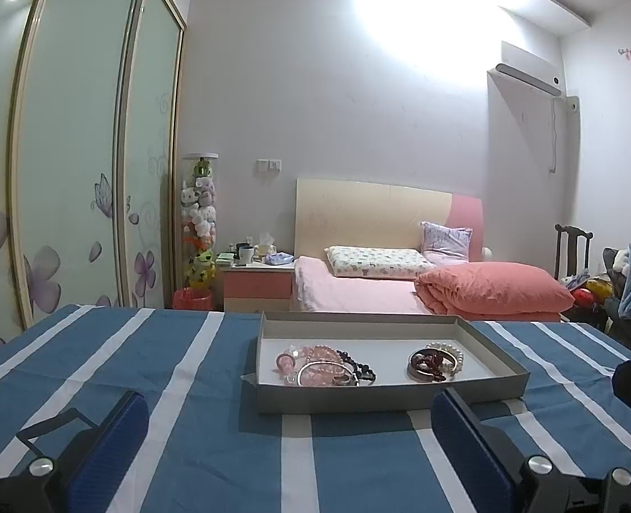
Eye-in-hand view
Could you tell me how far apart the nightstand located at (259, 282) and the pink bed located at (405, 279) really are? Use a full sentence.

Between the nightstand located at (259, 282) and the pink bed located at (405, 279), the distance is 90.7 centimetres.

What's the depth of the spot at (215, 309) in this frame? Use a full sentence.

The spot at (215, 309) lies at roughly 222.7 centimetres from the camera.

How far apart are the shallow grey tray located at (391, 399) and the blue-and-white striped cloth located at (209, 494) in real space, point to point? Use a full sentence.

The estimated distance from the blue-and-white striped cloth located at (209, 494) to the shallow grey tray located at (391, 399) is 20.0 centimetres.

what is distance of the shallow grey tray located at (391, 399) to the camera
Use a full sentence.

The range from the camera to the shallow grey tray located at (391, 399) is 32.1 centimetres.

